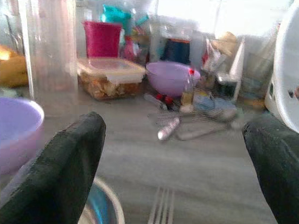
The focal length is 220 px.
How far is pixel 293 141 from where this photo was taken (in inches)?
2.70

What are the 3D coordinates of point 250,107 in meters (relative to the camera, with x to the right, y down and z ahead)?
(0.256, -0.011, 0.545)

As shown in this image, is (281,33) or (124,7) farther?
(124,7)

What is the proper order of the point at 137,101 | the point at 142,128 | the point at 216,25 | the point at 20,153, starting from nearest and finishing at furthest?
the point at 20,153, the point at 142,128, the point at 137,101, the point at 216,25

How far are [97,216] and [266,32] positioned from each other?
0.62m

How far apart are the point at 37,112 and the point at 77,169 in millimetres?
223

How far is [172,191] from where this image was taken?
9.76 inches

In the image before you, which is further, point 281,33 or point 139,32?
point 139,32

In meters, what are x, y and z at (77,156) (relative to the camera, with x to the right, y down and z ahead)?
(-0.023, 0.014, 0.070)

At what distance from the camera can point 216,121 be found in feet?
1.44

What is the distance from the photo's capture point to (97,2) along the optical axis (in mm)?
695

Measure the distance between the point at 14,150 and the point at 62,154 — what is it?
165 mm

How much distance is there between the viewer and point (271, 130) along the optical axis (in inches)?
3.08

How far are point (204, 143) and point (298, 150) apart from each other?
299mm

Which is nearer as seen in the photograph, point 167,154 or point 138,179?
point 138,179

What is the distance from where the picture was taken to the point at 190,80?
0.49m

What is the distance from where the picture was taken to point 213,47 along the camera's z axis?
597 millimetres

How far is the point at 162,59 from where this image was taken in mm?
664

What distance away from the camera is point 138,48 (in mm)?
658

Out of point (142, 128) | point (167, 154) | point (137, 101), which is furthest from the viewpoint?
point (137, 101)

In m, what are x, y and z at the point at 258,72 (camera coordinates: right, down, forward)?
(0.301, -0.110, 0.595)

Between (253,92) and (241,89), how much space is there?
0.04 meters
